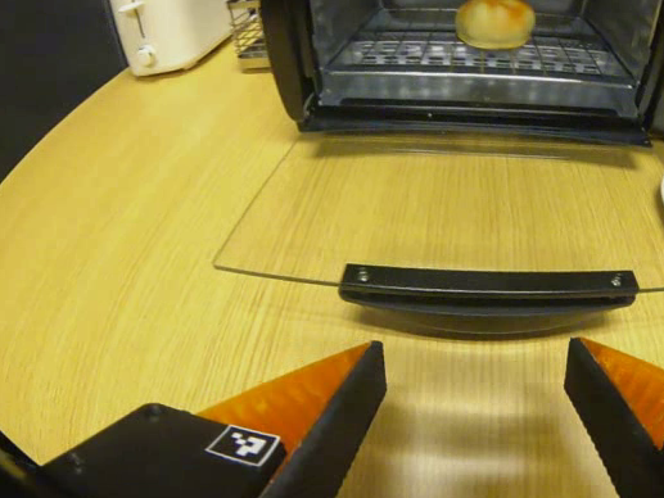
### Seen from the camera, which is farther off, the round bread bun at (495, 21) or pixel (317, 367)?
The round bread bun at (495, 21).

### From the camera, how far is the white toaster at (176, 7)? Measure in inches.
About 15.8 inches.

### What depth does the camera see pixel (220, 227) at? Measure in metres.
About 0.284 metres.

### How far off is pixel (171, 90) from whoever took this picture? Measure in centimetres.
About 45.4 centimetres.

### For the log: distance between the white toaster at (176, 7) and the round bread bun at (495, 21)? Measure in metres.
About 0.386 metres.

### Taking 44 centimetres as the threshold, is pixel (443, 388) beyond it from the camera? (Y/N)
N.

